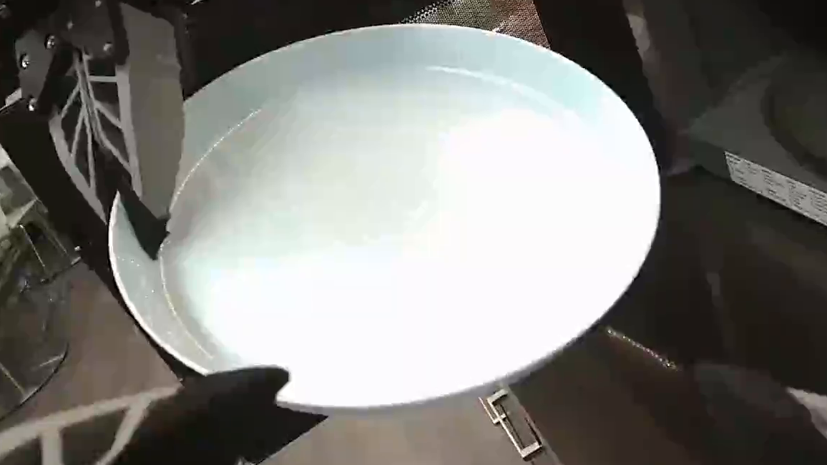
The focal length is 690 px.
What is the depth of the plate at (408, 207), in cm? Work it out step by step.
Real size ≈ 18.2 cm
Edges: (110, 250), (658, 182)
Size in the image = √((658 - 110)² + (250 - 182)²) = 552 px
Distance = focal length · real size / size in the image = 690 · 18.2 / 552 = 22.8 cm
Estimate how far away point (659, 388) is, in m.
0.424
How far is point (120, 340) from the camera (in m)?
2.798
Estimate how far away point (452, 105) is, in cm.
28.5
